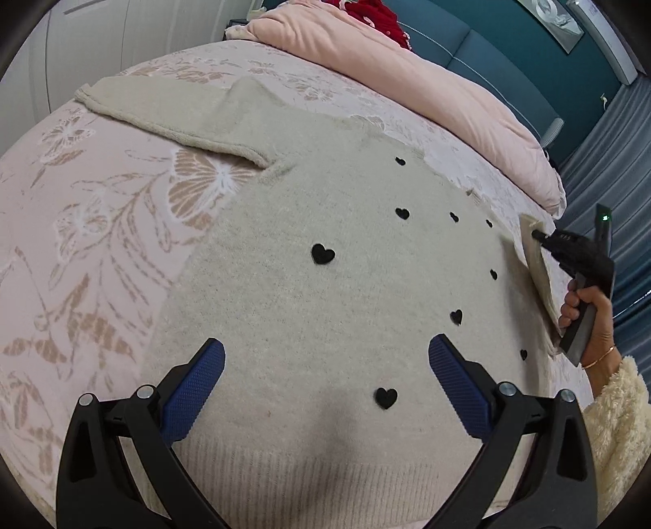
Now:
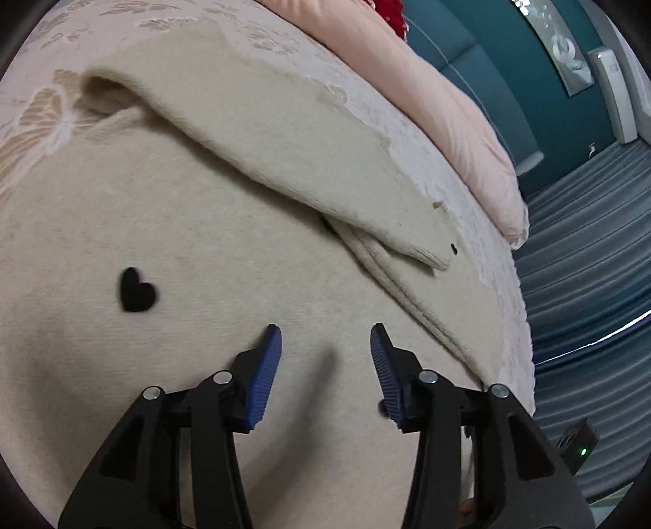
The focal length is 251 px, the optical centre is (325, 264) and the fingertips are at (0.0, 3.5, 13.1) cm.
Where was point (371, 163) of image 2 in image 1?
[414, 174]
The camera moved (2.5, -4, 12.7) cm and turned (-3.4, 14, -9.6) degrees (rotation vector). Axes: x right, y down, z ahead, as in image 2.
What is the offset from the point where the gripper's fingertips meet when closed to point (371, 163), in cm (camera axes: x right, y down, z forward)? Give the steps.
Same point in image 1: (414, 174)
Lens distortion: too large to triangulate
Depth by eye ≈ 24.5 cm
Right of the camera ≈ 4.9 cm
Down from the camera ≈ -10.5 cm
Offset = (right, down, depth) - fingertips = (4.9, -10.5, 24.5) - (0.0, 3.5, 13.1) = (4.9, -14.0, 11.4) cm
Is that point where the fingertips would close? no
